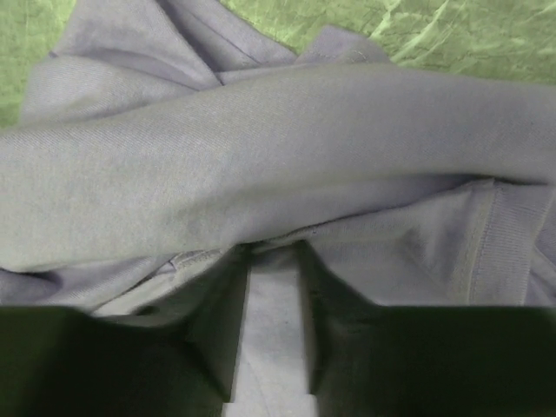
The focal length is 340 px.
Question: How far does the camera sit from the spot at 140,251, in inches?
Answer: around 5.0 in

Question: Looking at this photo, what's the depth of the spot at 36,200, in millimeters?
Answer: around 119 mm

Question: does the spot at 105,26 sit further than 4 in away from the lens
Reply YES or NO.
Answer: YES

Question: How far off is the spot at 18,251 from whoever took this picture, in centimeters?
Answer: around 13.2 cm

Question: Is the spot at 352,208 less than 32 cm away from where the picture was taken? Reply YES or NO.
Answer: YES

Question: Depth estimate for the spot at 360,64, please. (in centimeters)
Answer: around 11.7 cm

